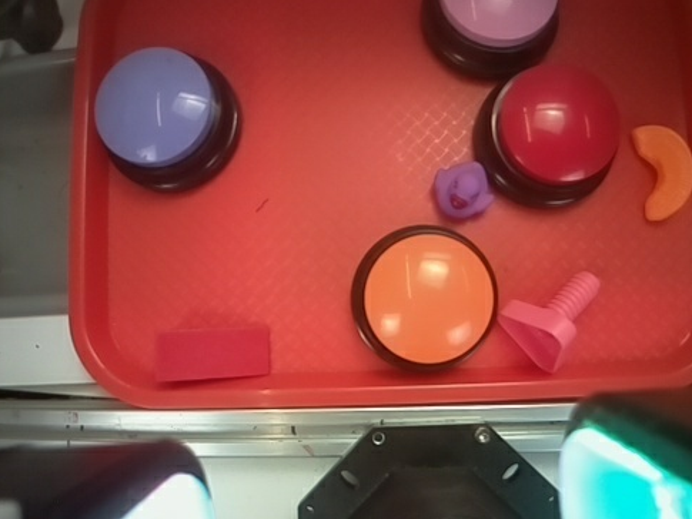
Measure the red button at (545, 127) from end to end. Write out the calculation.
Actual span ≈ 7.3 cm
Opposite edges: (498, 142), (616, 106)
Span in the image = √((616 - 498)² + (142 - 106)²) = 123 px
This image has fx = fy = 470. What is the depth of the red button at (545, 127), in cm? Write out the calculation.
Depth = focal length × actual span / span in the image = 470 × 7.3 / 123 = 27.9 cm
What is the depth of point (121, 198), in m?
0.29
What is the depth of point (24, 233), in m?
0.29
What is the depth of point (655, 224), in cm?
29.7
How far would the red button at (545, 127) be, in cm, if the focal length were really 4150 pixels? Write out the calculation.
Depth = focal length × actual span / span in the image = 4150 × 7.3 / 123 = 246.3 cm
